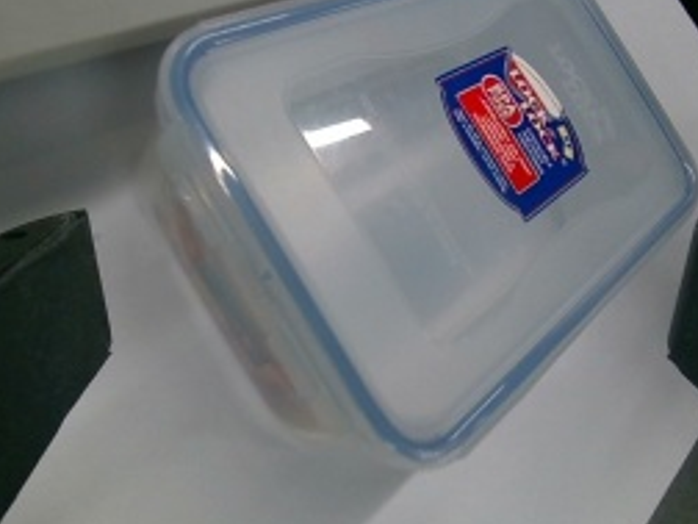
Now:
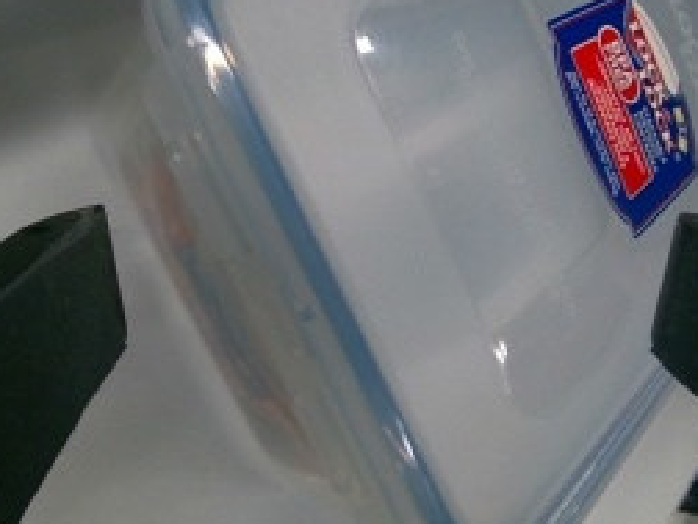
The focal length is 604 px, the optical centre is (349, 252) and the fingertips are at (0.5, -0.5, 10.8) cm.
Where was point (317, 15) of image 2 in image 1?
[264, 97]
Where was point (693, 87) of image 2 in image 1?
[578, 110]
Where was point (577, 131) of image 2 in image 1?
[466, 151]
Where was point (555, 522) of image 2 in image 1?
[473, 420]
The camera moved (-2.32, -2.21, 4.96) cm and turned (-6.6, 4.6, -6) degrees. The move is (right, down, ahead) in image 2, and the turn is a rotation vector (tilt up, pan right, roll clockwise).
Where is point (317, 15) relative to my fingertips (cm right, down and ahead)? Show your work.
Same point in image 1: (264, 97)
Lens distortion: small
With the camera's turn undone = (264, 97) rotated by (6.6, -4.6, 6) degrees = (231, 6)
Disparity in x = 231 - 317 = -86 px
Pixels from centre = 231 - 349 = -118 px
Depth = (focal length · move right - pixels from centre · move ahead) / disparity = (604 · (-2.32) - (-118) · 4.96) / (-86) = (-1401.28 - (-585.28)) / (-86) = -816 / (-86) = 9.5 cm
Right of the camera = (x - centre x) · depth / focal length = (317 - 349) · 9.5 / 604 = -0.5 cm
Down from the camera = (y - centre y) · depth / focal length = (15 - 252) · 9.5 / 604 = -3.7 cm
Offset = (right, down, depth) - fingertips = (-0.5, -3.7, 9.5) - (0.5, -0.5, 10.8) = (-1.0, -3.2, -1.3) cm
Between the fingers? no
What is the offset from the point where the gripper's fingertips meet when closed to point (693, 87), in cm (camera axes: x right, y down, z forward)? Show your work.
Same point in image 1: (578, 110)
Lens distortion: small
With the camera's turn undone = (578, 110) rotated by (6.6, -4.6, 6) degrees = (547, 62)
Disparity in x = 547 - 693 = -146 px
Pixels from centre = 547 - 349 = 198 px
Depth = (focal length · move right - pixels from centre · move ahead) / disparity = (604 · (-2.32) - 198 · 4.96) / (-146) = (-1401.28 - 982.08) / (-146) = -2383.36 / (-146) = 16.3 cm
Right of the camera = (x - centre x) · depth / focal length = (693 - 349) · 16.3 / 604 = 9.3 cm
Down from the camera = (y - centre y) · depth / focal length = (87 - 252) · 16.3 / 604 = -4.5 cm
Offset = (right, down, depth) - fingertips = (9.3, -4.5, 16.3) - (0.5, -0.5, 10.8) = (8.8, -4.0, 5.5) cm
Between the fingers? no
